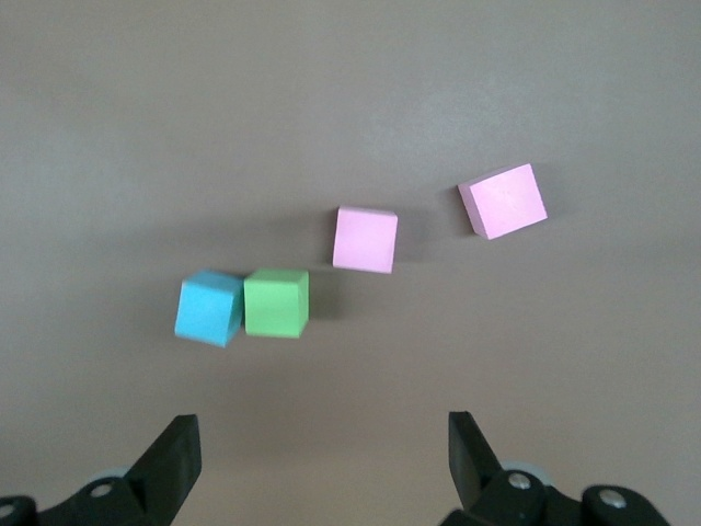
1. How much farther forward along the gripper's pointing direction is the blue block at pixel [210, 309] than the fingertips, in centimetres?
29.7 centimetres
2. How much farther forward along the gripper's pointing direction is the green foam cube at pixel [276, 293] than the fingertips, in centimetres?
28.8 centimetres
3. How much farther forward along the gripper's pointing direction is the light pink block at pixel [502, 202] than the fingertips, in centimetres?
27.2 centimetres
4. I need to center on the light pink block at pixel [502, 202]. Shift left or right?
right
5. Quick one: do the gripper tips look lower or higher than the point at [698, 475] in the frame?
higher
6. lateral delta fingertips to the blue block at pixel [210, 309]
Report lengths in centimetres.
14.1 centimetres left
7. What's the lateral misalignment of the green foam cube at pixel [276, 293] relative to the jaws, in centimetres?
6.7 centimetres left
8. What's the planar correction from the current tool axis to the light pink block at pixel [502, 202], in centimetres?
16.3 centimetres right, 9.2 centimetres up
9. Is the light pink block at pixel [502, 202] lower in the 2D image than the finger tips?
no
